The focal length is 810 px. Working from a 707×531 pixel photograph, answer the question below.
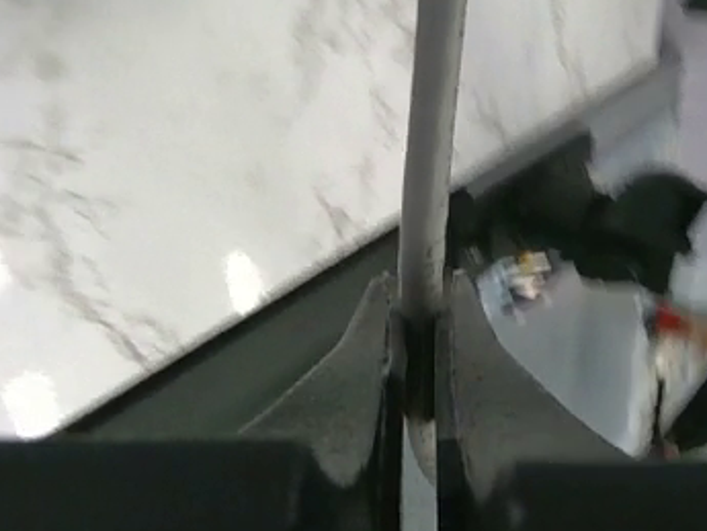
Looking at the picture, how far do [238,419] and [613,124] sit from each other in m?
0.457

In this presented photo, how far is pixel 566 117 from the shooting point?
0.671m

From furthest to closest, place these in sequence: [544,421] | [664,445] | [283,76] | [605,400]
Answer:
1. [664,445]
2. [605,400]
3. [283,76]
4. [544,421]

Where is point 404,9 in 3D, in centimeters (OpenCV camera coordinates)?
(3.1, -15.6, 47.8)

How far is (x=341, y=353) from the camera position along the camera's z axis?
0.105m

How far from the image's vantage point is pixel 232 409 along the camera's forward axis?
48.3 cm

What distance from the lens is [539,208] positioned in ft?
2.030

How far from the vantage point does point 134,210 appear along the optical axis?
0.392 meters

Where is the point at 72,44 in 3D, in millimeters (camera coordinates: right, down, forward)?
(-117, -93, 340)

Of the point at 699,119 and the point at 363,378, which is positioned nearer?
the point at 363,378

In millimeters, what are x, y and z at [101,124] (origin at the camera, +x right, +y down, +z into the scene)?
(-111, -63, 363)

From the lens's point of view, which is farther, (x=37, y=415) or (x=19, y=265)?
(x=37, y=415)

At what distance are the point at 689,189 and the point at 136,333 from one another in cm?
38.8

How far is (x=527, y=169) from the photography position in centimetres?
63.3

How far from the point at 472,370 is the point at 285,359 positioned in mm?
412

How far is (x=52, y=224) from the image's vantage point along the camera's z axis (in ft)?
1.196

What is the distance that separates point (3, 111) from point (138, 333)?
0.135m

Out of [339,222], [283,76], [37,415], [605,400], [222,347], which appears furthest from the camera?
[605,400]

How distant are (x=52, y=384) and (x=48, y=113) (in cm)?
12.9

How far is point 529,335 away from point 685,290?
218 millimetres

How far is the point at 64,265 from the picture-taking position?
376 mm

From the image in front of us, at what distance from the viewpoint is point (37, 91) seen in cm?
33.7

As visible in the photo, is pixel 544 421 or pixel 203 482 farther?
pixel 544 421
